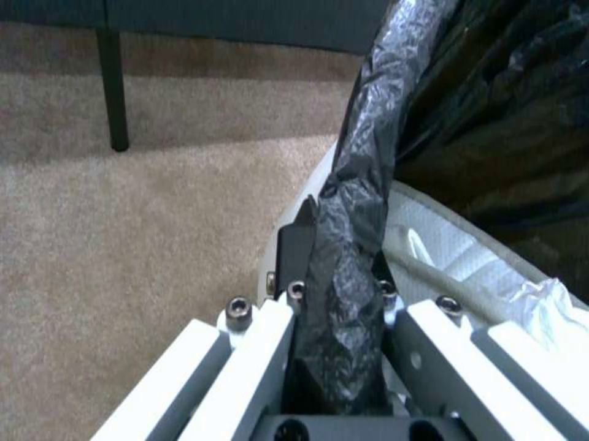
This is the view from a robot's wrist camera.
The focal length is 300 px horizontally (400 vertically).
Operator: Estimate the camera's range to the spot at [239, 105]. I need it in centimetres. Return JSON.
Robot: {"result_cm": 60.9}
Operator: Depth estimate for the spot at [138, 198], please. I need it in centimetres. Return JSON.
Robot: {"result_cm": 45.8}
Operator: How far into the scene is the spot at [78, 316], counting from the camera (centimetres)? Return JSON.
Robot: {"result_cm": 37.2}
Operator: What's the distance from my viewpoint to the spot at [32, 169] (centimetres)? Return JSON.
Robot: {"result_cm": 41.3}
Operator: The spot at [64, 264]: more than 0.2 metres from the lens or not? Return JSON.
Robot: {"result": true}
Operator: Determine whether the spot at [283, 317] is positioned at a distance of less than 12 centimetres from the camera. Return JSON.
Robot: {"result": true}
